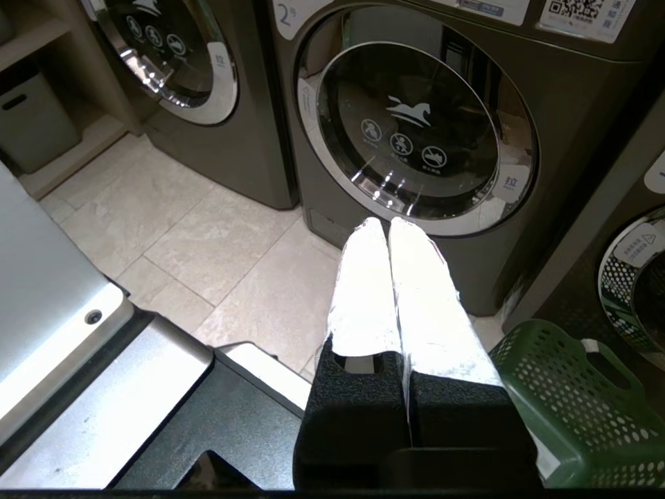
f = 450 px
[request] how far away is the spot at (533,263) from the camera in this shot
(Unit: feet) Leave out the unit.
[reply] 3.4
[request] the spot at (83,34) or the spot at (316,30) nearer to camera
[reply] spot at (316,30)
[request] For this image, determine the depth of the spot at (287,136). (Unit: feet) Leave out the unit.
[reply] 4.1
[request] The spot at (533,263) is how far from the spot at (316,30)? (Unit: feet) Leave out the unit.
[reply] 2.3
